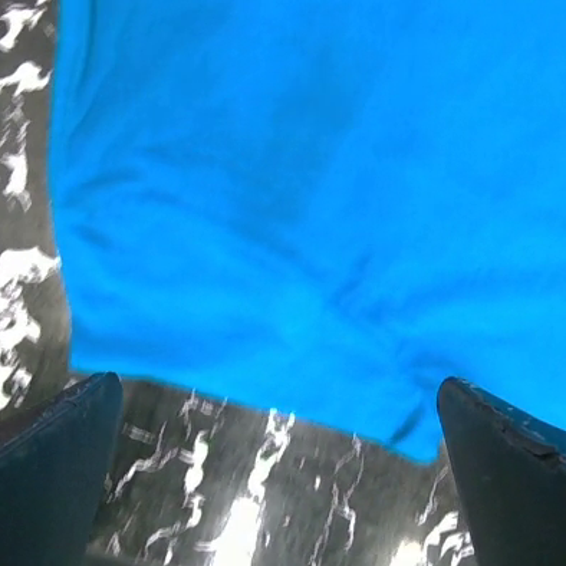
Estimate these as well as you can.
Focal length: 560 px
To grab the cloth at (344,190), do I steer left or right?
=> Right.
How far does the camera sit from the cloth?
=> Approx. 23.6 cm.
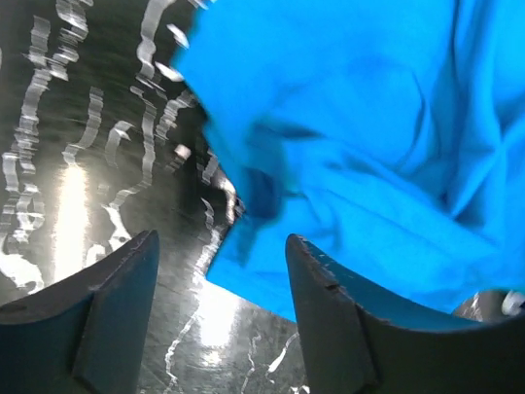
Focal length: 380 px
To grab the cloth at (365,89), do I steer left or right?
=> Right.
How far does the camera sit from the cloth?
=> Approx. 22.1 cm.
